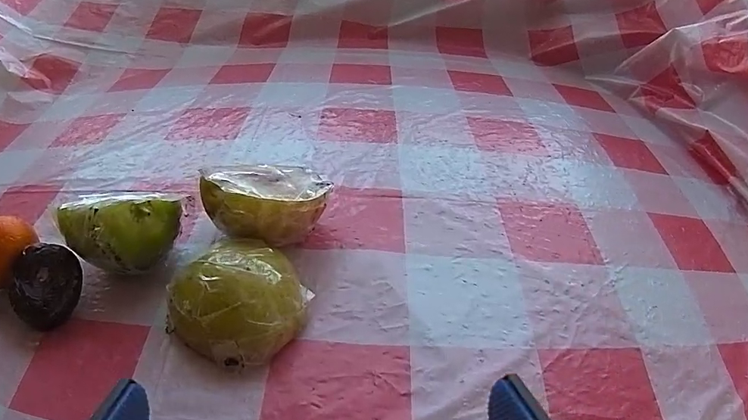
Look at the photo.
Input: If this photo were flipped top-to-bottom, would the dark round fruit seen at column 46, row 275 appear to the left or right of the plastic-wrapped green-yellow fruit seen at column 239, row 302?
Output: Left.
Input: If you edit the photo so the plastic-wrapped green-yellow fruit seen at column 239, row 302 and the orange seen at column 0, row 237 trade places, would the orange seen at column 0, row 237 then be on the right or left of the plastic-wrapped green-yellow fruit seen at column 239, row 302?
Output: Right.
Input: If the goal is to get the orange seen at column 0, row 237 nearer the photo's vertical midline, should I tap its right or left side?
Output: Left.
